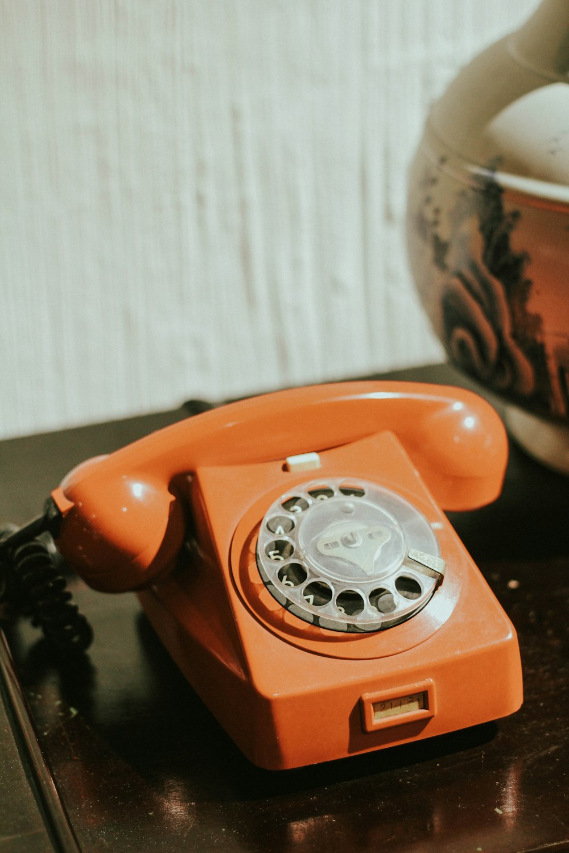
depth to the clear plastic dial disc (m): 0.579
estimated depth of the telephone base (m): 0.545
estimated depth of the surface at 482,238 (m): 0.640
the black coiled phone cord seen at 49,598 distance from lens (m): 0.635
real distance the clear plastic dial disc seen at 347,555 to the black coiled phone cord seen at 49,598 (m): 0.155
